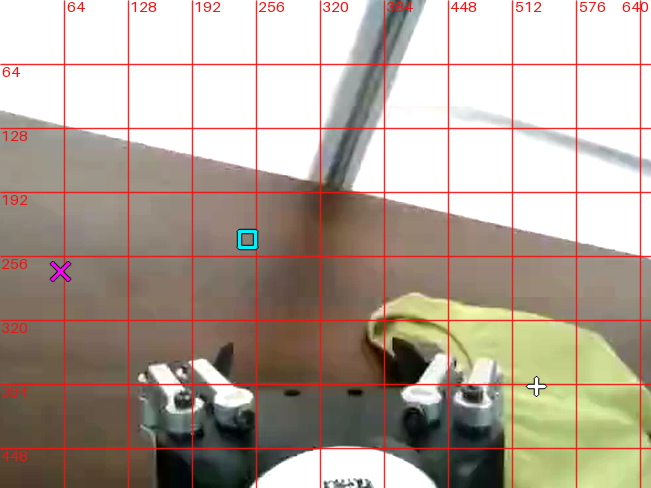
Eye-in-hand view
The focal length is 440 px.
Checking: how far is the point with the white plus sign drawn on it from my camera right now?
40 cm.
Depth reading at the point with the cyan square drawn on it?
Roughly 49 cm.
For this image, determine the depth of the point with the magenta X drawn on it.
The point with the magenta X drawn on it sits about 36 cm away.
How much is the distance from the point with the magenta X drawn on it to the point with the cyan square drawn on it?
It comes to 19 cm.
